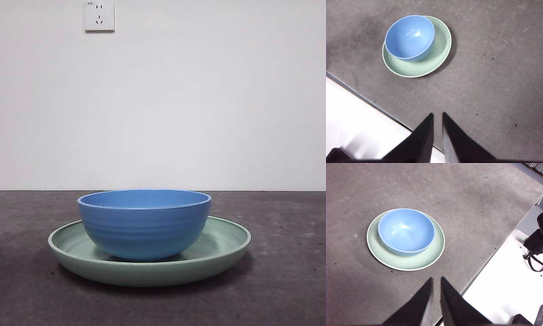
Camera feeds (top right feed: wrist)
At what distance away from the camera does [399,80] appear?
0.421 metres

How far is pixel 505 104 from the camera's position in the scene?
346 millimetres

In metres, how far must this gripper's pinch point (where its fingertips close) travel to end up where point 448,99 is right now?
0.251

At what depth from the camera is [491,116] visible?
342 mm

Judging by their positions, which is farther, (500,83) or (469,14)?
(469,14)

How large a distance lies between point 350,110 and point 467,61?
0.341 metres

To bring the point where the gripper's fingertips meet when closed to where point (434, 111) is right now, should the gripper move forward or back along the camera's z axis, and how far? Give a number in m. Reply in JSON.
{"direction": "forward", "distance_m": 0.246}

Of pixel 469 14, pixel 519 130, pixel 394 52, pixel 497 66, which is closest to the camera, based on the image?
pixel 519 130

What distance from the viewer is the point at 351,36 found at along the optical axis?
51.6cm

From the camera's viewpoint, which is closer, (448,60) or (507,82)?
(507,82)

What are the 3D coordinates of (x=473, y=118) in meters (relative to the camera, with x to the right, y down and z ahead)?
(0.083, 0.084, 0.347)

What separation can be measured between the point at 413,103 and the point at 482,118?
17.1 centimetres

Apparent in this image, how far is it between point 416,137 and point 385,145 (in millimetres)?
324

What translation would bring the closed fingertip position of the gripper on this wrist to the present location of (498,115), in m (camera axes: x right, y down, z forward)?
(0.135, 0.048, 0.216)

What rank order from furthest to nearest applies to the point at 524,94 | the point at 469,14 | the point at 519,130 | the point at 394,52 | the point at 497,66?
the point at 469,14 > the point at 394,52 > the point at 497,66 > the point at 524,94 > the point at 519,130

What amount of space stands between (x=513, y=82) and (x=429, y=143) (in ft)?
1.062

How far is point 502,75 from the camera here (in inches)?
14.56

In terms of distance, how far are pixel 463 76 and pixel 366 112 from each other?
10.66 inches

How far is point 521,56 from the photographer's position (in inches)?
14.91

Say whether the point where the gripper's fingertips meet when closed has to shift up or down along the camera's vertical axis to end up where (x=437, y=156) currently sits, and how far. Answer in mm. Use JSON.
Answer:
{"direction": "down", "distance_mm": 135}

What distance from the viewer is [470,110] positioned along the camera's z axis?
1.161 feet

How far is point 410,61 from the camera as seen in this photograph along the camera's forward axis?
39.4cm

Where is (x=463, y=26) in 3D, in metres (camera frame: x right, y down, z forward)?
(0.076, -0.158, 0.444)

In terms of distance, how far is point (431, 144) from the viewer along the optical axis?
0.106 metres

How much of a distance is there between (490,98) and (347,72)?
414 millimetres

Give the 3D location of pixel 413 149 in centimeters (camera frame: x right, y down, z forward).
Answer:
(-1.1, 3.3, 7.3)

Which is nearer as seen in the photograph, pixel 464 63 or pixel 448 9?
pixel 464 63
